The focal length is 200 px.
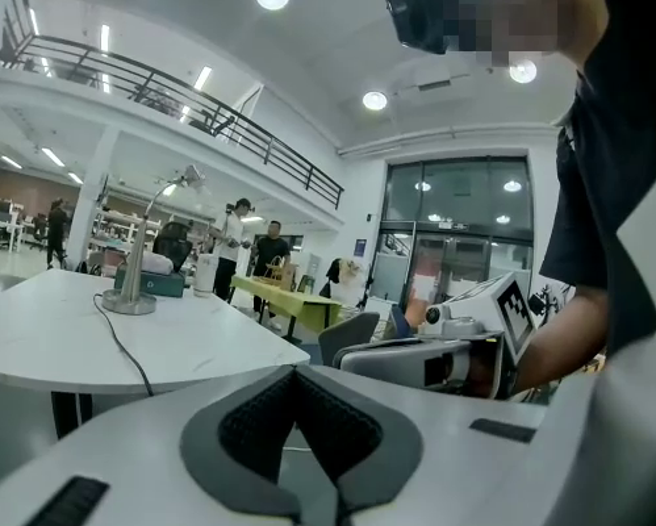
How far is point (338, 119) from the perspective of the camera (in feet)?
16.439

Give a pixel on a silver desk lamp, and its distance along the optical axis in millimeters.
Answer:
(138, 263), 375 millimeters

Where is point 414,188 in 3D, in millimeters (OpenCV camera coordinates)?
(2250, -1886, 4895)

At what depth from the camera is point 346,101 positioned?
4.486 meters

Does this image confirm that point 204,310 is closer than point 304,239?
Yes

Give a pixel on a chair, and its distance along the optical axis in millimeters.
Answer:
[346,328], 990 millimeters

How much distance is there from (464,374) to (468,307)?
0.066 metres

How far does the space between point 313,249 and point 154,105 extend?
5.088m

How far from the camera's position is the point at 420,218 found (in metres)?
4.676

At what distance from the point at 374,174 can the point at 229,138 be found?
376.9 cm

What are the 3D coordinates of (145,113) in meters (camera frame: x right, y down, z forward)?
(-2.423, -2.174, 1.680)

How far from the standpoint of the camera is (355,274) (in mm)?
4884

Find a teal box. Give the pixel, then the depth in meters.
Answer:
(161,283), 0.539 meters

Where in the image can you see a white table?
(69,337)

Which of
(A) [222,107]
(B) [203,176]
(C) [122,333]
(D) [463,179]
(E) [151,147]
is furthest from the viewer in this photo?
(D) [463,179]

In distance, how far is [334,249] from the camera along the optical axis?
18.243ft

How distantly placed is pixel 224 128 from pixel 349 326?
4.070 metres

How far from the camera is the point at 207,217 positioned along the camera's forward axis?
309.8cm

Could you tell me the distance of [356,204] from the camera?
17.820 feet

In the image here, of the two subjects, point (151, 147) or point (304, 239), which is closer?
point (151, 147)

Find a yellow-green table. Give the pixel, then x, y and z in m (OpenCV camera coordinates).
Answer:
[279, 300], at (-0.418, 0.328, 1.670)

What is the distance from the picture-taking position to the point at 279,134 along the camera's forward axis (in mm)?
3972
